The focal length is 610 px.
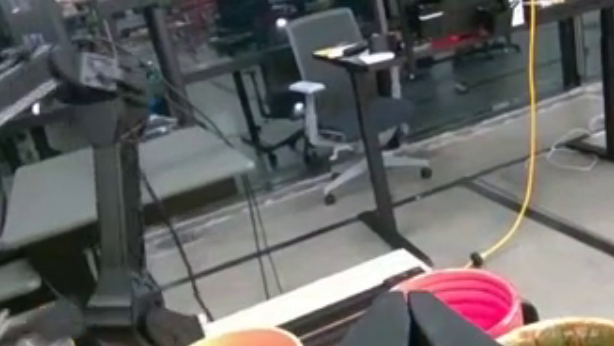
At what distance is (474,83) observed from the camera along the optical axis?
4.358 meters

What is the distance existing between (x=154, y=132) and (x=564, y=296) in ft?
5.439

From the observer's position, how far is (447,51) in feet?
8.201

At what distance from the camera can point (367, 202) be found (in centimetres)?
364.5

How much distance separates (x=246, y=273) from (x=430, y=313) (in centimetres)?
312.3

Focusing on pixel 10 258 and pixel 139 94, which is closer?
pixel 139 94

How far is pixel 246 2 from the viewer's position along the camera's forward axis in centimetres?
401.1

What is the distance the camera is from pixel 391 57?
8.249 ft

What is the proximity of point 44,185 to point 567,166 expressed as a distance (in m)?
2.960

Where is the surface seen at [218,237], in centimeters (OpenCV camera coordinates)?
(-52.0, 39.3, 367.6)

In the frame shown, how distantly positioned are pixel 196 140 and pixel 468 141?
3164mm

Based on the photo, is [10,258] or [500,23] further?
[500,23]

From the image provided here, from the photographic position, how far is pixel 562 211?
2953mm

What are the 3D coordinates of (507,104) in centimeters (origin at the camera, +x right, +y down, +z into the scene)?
(150.5, -50.9, 446.6)

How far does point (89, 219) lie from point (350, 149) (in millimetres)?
2920

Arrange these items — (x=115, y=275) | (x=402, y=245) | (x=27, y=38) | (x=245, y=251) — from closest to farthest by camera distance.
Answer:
(x=115, y=275), (x=27, y=38), (x=402, y=245), (x=245, y=251)

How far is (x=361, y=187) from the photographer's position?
153.82 inches

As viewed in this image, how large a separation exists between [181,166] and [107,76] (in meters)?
0.610

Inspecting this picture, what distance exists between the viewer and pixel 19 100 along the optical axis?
1.949ft

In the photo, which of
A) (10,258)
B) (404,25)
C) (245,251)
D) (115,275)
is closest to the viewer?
(115,275)

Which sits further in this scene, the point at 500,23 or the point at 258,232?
the point at 258,232

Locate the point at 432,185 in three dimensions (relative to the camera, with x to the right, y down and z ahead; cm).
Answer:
(78.2, 7.8, 370.2)

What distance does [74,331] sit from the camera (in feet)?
1.850
